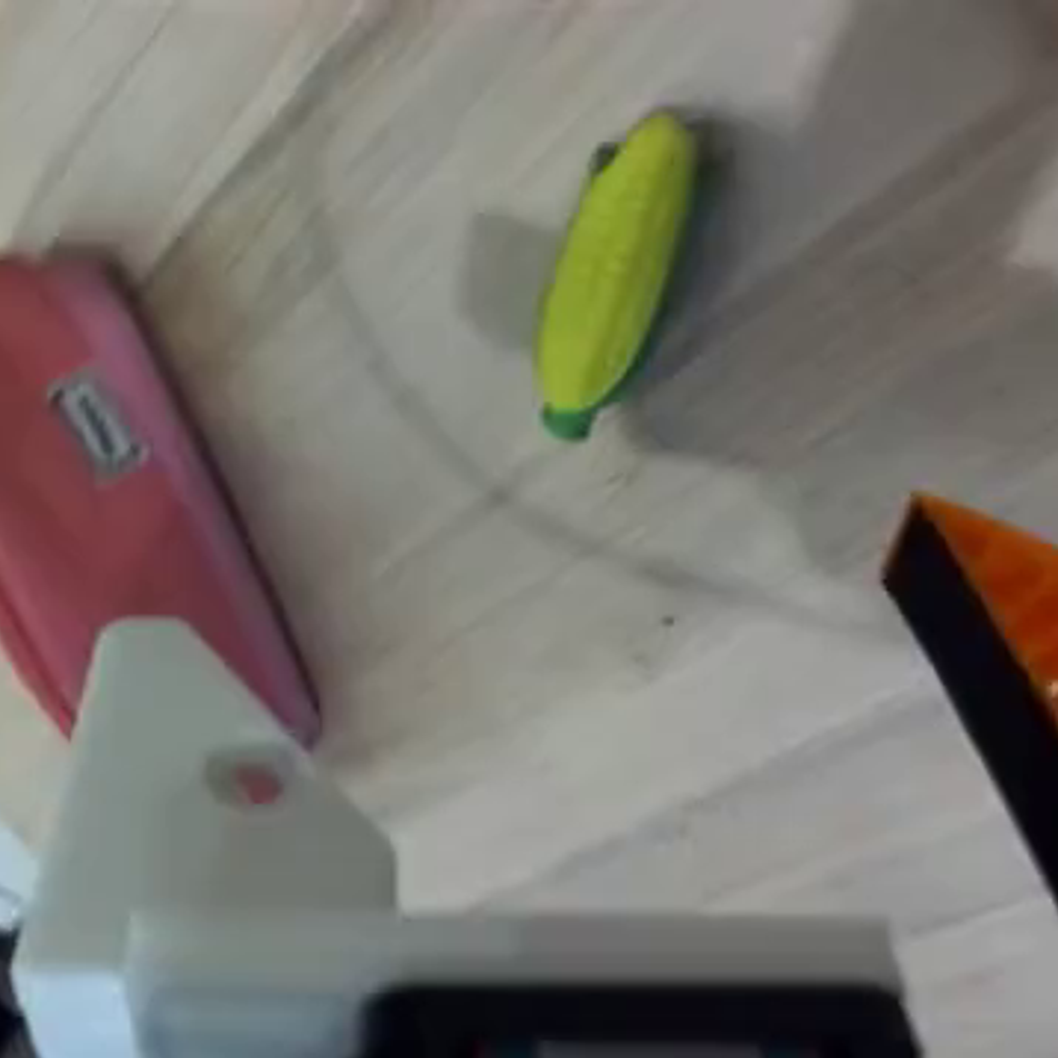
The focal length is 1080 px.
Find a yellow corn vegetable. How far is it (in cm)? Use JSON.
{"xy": [636, 202], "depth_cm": 28.6}
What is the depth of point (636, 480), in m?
0.36
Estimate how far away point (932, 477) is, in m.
0.32
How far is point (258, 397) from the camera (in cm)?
40.3
